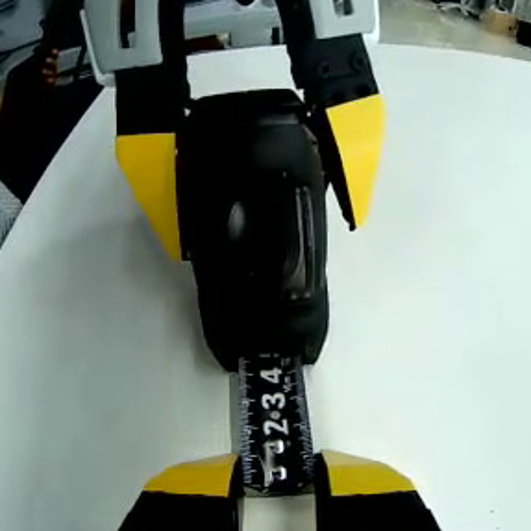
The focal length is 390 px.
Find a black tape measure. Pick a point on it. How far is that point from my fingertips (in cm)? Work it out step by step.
Where the fingertips would meet: at (279, 451), depth ≈ 12.5 cm
Black tape measure: at (276, 426), depth ≈ 11.9 cm
Forward = object depth - fingertip depth = 11.9 - 12.5 = -0.6 cm
Right of the fingertips ≈ -0.1 cm
Down from the fingertips ≈ -1.2 cm
Total distance = √(forward² + right² + down²) = √((-0.6)² + (-0.1)² + (-1.2)²) = 1.3 cm
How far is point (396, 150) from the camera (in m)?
0.250
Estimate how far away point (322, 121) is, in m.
0.128
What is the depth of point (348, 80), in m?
0.123
